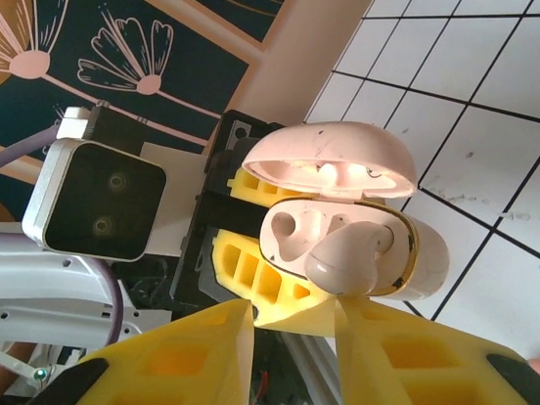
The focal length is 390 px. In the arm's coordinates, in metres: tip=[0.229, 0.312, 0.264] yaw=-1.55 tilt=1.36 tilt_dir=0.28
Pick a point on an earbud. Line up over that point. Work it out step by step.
Earbud: at (348, 258)
Where the gripper would land: right of the image
Offset right in the image ≈ 0.019 m (measured parallel to the ground, though from here the point appears left of the landing spot)
Offset up in the image ≈ 0.007 m
Image right, in the arm's axes = (cos(yaw), sin(yaw)) = (cos(-1.55), sin(-1.55)) = (0.021, -1.000)
Image up, in the arm's axes = (-sin(yaw), cos(yaw)) = (1.000, 0.021)
Move = offset right · image right + offset up · image up = 0.019 · (0.021, -1.000) + 0.007 · (1.000, 0.021) = (0.007, -0.019) m
Target = tip + move = (0.229, 0.312) + (0.007, -0.019) = (0.236, 0.293) m
Length of the move = √(0.007² + (-0.019)²) = 0.02025 m
Lined up already (within 0.02 m)? 0.02025 ≥ 0.02, so no
